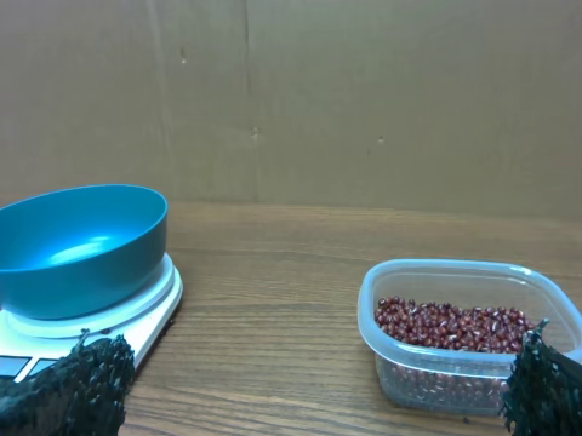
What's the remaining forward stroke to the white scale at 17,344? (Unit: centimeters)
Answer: 17.4 centimeters.
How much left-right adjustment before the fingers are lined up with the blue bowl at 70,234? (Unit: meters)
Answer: Left 0.272 meters.
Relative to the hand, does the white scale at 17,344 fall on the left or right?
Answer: Left.
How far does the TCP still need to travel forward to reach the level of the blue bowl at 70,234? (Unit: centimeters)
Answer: 29.5 centimeters.
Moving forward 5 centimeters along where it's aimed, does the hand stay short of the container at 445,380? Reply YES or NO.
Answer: YES.
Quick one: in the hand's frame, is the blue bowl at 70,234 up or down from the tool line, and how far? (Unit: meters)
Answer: Down 0.118 meters.
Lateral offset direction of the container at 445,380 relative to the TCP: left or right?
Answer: Right.
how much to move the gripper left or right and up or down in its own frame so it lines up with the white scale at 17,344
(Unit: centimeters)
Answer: Left 25.4 centimeters, down 15.8 centimeters.
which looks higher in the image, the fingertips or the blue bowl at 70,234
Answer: The blue bowl at 70,234.
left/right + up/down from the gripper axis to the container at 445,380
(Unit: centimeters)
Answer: Right 7.9 centimeters, down 13.6 centimeters.
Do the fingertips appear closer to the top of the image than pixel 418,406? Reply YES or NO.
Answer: YES.
